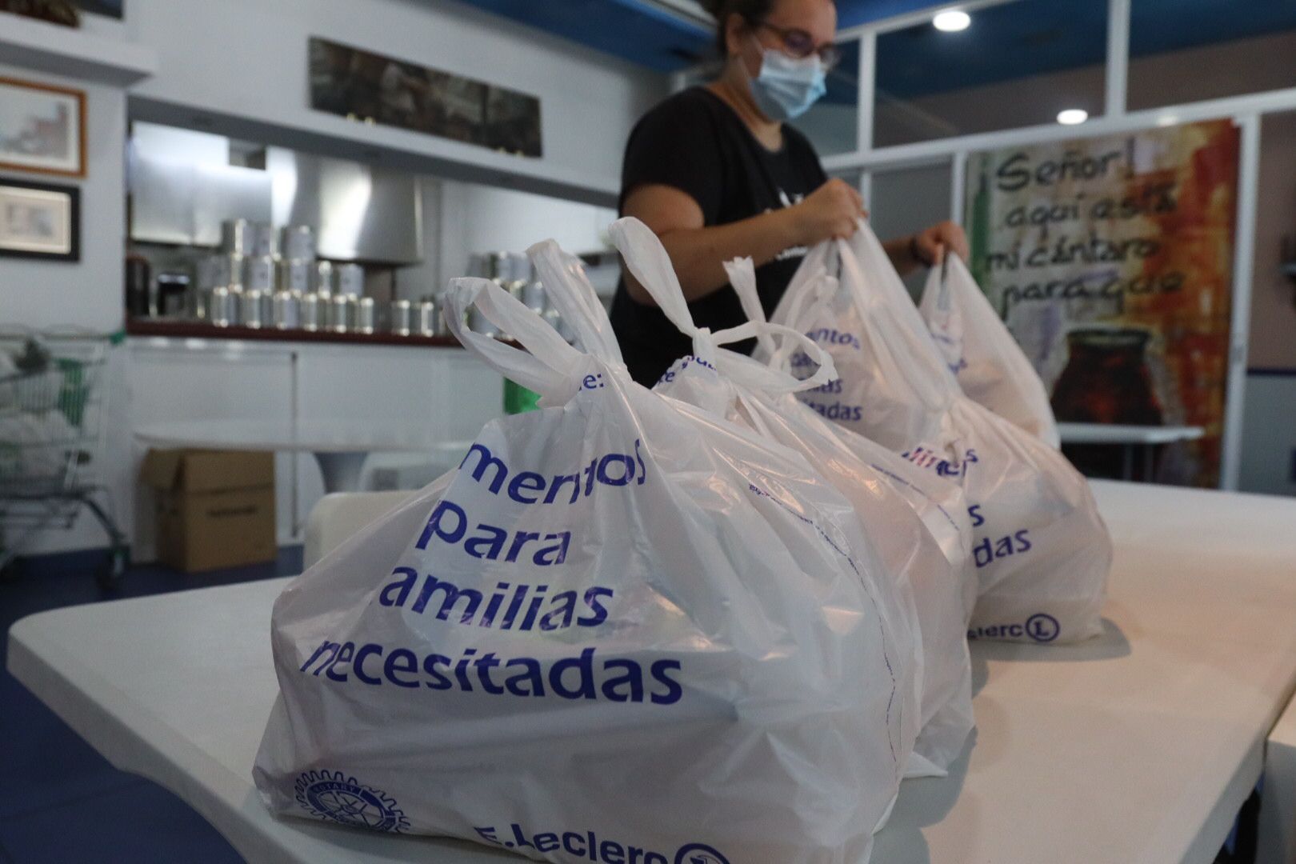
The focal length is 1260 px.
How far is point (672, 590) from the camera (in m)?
1.111
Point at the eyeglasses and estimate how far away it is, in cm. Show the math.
Pixel: (804, 44)
Opposite edges: (752, 22), (838, 60)
Size in the image = √((838 − 752)² + (60 − 22)²) = 94 px
Physical size ≈ 13.0 cm
Distance from the camera = focal length × physical size / size in the image = 1260 × 13.0 / 94 = 174.3 cm
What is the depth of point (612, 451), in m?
1.140
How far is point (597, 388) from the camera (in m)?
1.150
